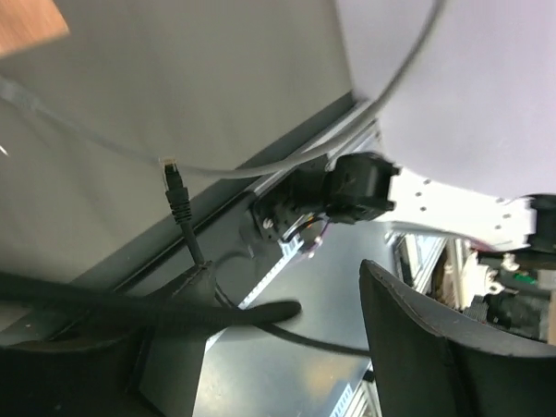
[INFO] the wooden board at (17,25) L-R distance from jaws: Left by 20 centimeters
[INFO] TCP to the wooden board at (17,25) along tool axis: 20 centimeters
